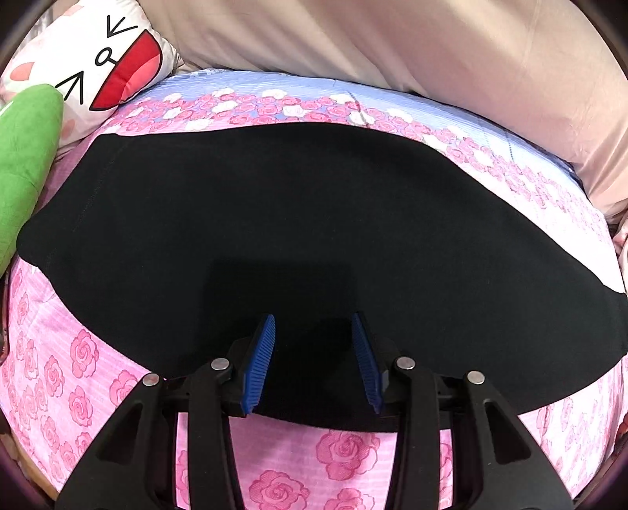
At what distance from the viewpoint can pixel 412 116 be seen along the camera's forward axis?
30.4 cm

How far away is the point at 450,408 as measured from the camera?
2.46 inches

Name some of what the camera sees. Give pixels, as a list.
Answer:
- pink rose-print bedsheet (86, 353)
- green plush (23, 157)
- cartoon-face pillow (101, 67)
- beige quilt (432, 42)

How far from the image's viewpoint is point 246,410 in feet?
0.207

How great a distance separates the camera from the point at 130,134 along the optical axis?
9.80 inches

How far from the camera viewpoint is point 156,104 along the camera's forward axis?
298mm

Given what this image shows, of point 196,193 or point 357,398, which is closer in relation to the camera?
point 357,398

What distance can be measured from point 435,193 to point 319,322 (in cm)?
13.6

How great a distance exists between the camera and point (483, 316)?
0.135 m

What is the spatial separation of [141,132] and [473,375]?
1.370ft

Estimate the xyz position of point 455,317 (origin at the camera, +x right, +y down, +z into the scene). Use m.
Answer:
(0.093, 0.041, 0.135)

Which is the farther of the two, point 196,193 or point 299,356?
point 196,193

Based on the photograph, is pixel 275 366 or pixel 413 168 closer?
pixel 275 366

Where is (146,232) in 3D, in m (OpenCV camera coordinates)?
(-0.128, -0.017, 0.153)

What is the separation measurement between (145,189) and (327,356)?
20.1cm

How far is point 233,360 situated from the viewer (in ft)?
0.262

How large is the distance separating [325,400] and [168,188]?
7.75 inches

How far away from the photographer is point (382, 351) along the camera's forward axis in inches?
3.35
